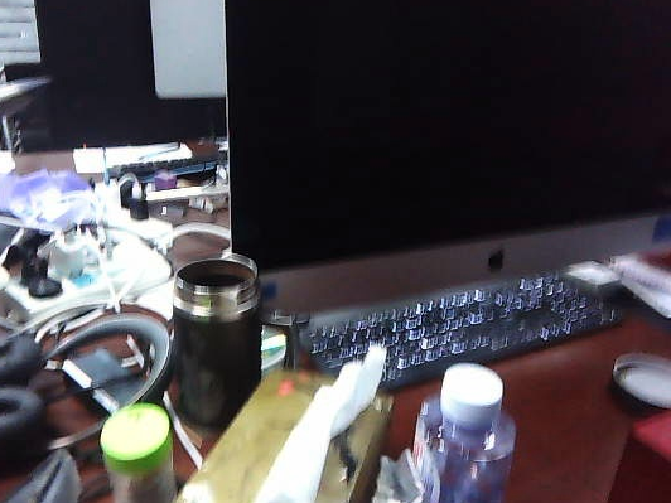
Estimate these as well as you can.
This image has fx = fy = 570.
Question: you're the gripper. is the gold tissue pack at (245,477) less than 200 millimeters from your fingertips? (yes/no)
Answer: no

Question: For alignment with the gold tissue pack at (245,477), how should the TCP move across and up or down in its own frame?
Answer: 15 millimeters left; 240 millimeters down

